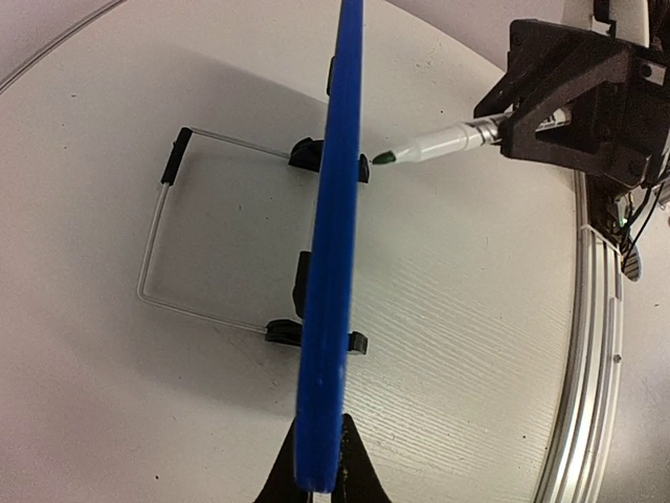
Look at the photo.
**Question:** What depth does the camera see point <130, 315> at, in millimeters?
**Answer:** 230 mm.

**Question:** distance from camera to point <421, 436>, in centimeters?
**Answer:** 25.1 cm.

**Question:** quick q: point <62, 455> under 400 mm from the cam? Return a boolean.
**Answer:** True

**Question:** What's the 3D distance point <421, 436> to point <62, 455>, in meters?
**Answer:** 0.274 m.

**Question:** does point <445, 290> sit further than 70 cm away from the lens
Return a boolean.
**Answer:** False

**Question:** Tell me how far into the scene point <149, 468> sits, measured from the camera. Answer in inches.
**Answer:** 7.5 in.

